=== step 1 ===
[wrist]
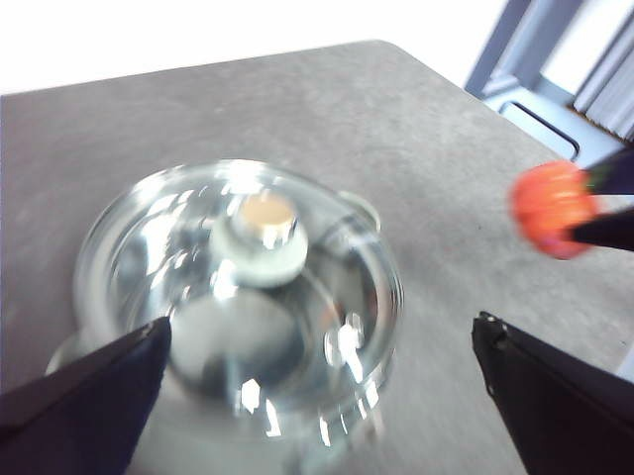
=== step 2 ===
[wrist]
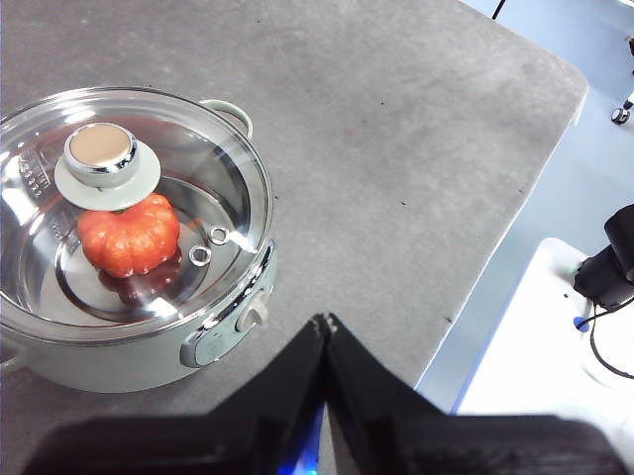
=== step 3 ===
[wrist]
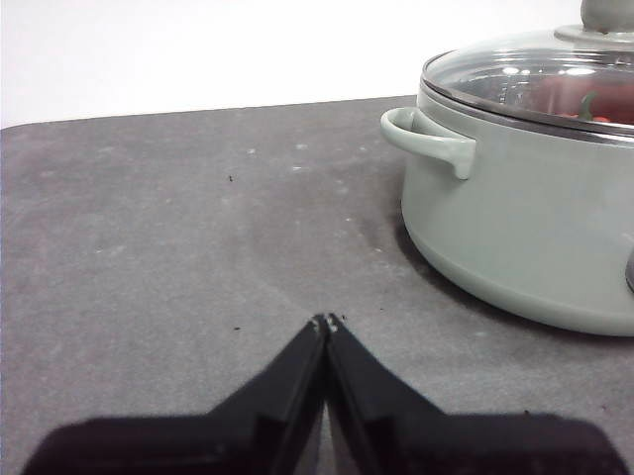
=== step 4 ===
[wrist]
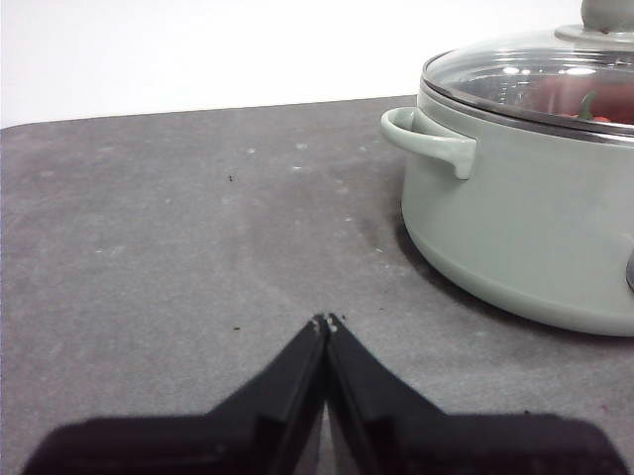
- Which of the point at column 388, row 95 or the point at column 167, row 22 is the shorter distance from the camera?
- The point at column 167, row 22 sits closer.
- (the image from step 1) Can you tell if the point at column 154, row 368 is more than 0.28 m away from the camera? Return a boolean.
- False
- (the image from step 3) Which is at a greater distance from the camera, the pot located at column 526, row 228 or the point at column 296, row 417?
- Looks like the pot located at column 526, row 228.
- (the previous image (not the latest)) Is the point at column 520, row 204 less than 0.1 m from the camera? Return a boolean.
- False
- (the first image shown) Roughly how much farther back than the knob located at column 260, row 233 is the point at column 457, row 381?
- Estimated 0.182 m.
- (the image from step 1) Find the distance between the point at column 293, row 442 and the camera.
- It's 0.299 m away.
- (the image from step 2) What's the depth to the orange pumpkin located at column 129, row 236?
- The camera is 0.380 m from the orange pumpkin located at column 129, row 236.
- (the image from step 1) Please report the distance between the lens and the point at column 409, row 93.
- It's 0.950 m away.
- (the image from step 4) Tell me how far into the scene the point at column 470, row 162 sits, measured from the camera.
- 0.260 m, roughly.
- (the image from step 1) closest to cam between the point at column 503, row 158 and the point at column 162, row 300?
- Should be the point at column 162, row 300.
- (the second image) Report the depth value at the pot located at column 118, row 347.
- 0.307 m, roughly.
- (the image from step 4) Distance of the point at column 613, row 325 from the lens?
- It's roughly 0.258 m from the lens.
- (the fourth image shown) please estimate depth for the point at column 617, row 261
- Roughly 0.234 m.
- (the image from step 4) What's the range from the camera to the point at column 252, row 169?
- That's 0.527 m.
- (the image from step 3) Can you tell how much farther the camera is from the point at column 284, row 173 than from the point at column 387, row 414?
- I'd say 0.437 m.
